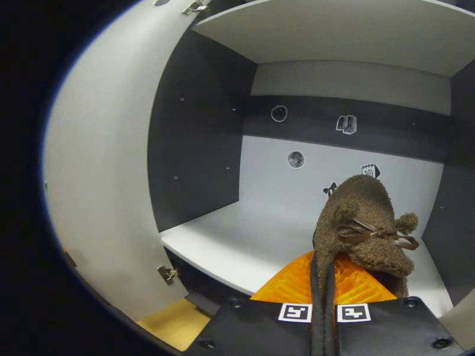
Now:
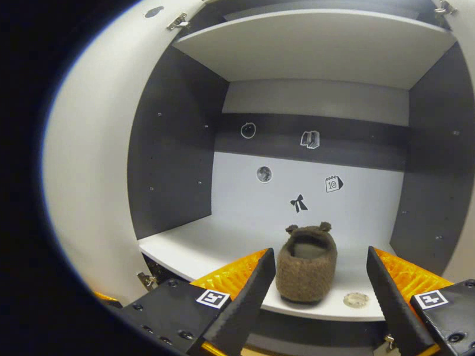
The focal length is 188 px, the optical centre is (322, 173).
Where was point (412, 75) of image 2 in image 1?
[454, 62]
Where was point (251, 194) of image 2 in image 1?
[281, 181]
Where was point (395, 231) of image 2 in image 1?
[428, 227]
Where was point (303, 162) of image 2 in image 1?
[338, 148]
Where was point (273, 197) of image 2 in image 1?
[305, 184]
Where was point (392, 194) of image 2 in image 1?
[430, 186]
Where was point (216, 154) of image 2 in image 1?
[245, 138]
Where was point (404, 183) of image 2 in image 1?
[443, 175]
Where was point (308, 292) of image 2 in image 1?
hidden
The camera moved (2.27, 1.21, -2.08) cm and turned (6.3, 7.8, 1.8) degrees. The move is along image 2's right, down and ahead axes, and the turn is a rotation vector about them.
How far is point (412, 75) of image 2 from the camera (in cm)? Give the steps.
Match in image 1: (454, 62)
Lens distortion: too large to triangulate
Depth by eye ≈ 31.3 cm
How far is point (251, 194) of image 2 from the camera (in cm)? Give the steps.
Match in image 1: (281, 181)
Lens distortion: too large to triangulate
Depth by eye ≈ 44.3 cm
